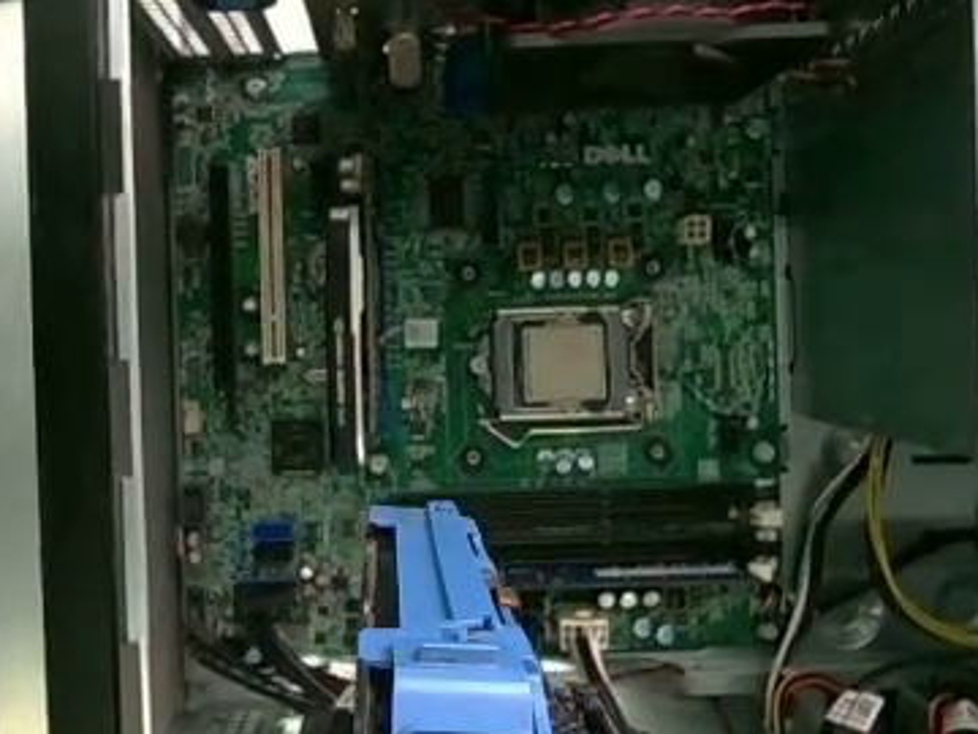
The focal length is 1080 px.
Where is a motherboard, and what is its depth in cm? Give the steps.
Position in the image: (509, 311)
Endpoints: (177, 355), (777, 351)
Size in the image = √((777 - 177)² + (355 - 351)²) = 600 px
True size ≈ 24.4 cm
Distance from the camera = focal length · true size / size in the image = 1080 · 24.4 / 600 = 43.9 cm
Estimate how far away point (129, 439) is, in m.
0.287
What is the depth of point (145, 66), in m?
0.346
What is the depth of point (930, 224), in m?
0.321
